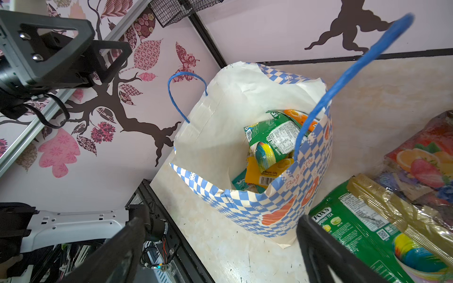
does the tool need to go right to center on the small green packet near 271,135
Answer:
Yes
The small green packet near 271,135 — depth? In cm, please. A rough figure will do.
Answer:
About 37 centimetres from the camera.
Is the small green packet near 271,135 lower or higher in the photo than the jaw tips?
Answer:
In the photo, the small green packet near 271,135 appears higher than the jaw tips.
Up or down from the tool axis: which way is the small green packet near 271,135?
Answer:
Move the gripper down.
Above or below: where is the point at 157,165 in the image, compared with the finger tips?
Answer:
The point at 157,165 appears above the finger tips in the image.
